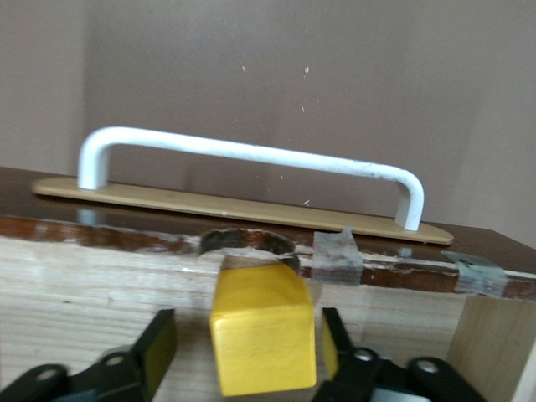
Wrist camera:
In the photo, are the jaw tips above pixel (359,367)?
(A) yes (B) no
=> (A)
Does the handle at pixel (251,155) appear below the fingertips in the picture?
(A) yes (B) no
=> (B)
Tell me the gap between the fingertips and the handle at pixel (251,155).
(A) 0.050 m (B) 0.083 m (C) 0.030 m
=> (B)
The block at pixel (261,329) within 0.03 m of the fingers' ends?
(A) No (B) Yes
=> (B)
